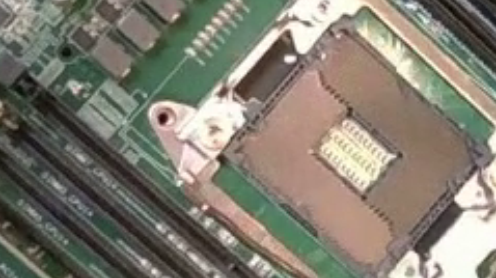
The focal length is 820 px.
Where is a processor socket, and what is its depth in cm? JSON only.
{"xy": [360, 144], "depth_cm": 23.3}
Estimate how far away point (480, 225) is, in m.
0.23
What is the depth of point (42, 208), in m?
0.23
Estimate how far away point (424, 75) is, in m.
0.23
